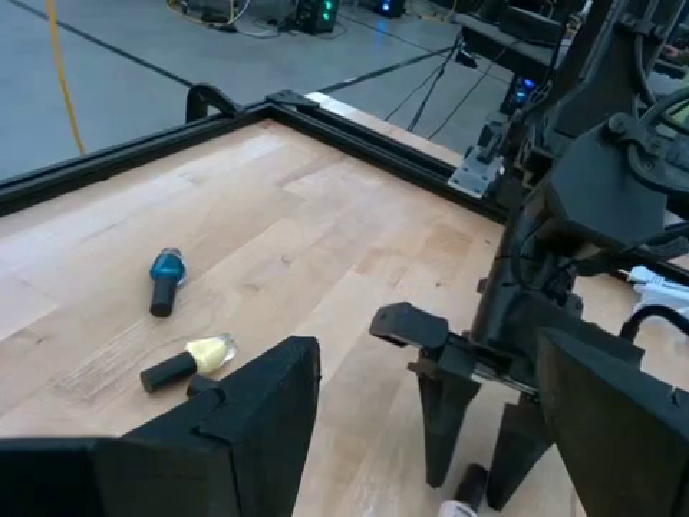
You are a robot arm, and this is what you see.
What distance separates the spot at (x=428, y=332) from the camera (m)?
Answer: 0.27
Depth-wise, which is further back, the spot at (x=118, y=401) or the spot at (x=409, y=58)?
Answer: spot at (x=409, y=58)
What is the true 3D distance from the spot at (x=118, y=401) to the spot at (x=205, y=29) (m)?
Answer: 4.23
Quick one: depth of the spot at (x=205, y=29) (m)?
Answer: 3.91
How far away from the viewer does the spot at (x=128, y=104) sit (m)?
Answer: 2.52
